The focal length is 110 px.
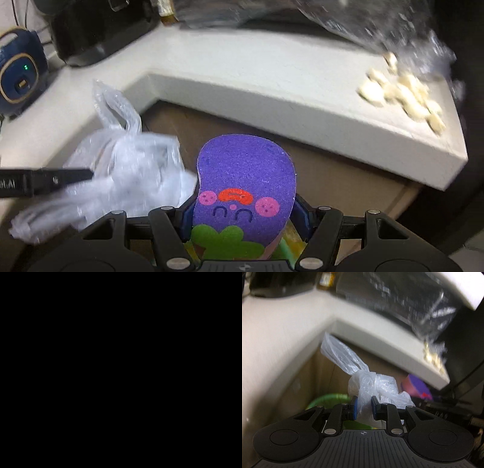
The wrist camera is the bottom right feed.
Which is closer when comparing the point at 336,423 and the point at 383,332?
the point at 336,423

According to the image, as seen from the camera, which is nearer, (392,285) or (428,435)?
(428,435)

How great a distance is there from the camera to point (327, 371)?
454 millimetres

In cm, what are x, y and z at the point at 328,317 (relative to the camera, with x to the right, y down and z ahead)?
(-9.5, -14.8, 27.6)

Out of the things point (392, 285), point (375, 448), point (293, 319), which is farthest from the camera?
point (392, 285)

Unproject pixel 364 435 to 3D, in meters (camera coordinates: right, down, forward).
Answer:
(0.001, 0.037, 0.057)

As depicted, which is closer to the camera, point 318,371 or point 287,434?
point 287,434

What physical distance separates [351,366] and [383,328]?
0.754 feet

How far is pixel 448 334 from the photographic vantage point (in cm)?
35.2

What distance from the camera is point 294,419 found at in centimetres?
6.4

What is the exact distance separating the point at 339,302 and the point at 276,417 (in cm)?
42.5

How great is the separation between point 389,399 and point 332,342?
135 mm

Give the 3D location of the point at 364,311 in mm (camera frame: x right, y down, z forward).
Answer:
(6, -231, 393)

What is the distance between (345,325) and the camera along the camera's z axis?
29.1cm

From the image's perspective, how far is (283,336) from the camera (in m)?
0.180

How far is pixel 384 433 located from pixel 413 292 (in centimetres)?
41.9

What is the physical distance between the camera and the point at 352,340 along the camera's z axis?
1.064 feet

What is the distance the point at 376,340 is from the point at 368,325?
5.8cm

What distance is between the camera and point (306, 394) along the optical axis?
360 millimetres

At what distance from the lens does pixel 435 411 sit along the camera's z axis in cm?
14.2

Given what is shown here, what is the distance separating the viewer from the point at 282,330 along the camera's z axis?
0.188m

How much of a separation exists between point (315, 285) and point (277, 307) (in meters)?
0.283

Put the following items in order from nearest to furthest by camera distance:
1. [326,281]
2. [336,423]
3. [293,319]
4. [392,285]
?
[336,423]
[293,319]
[392,285]
[326,281]
